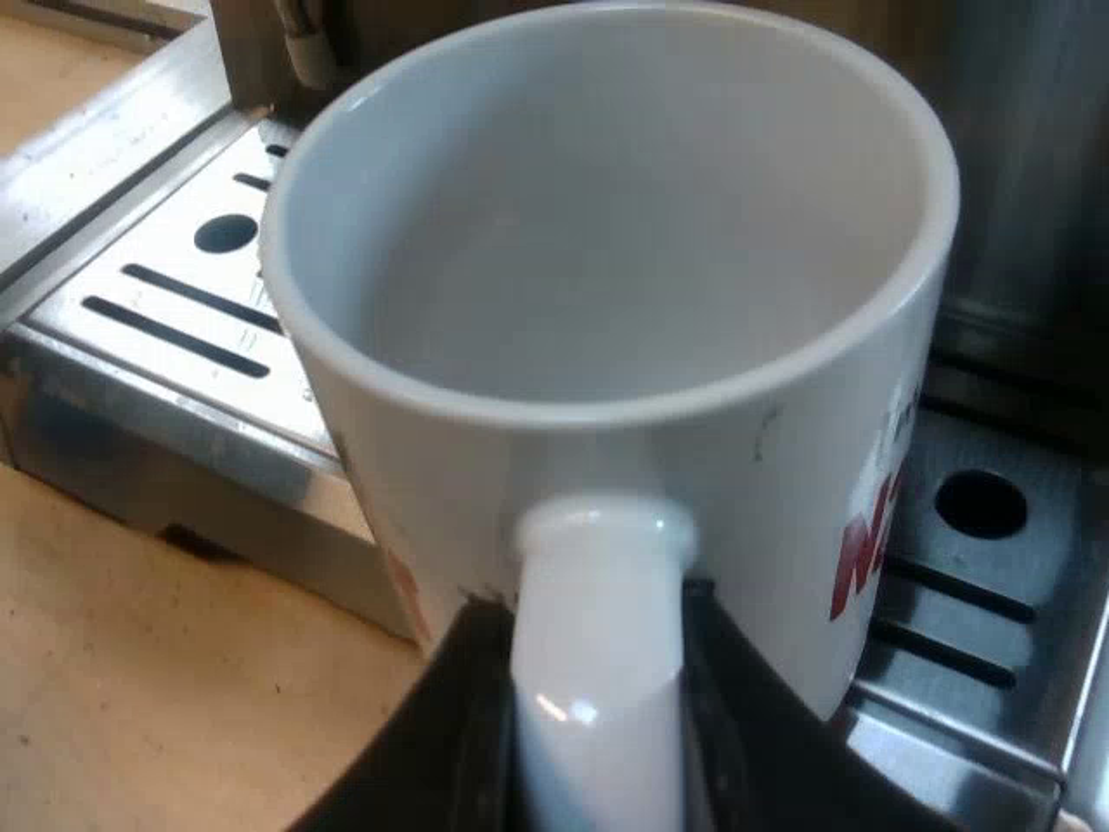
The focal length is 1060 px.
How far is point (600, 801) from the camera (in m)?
0.085
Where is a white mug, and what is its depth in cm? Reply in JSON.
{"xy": [602, 260], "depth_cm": 17.3}
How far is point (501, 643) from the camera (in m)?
0.095
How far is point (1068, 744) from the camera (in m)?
0.200
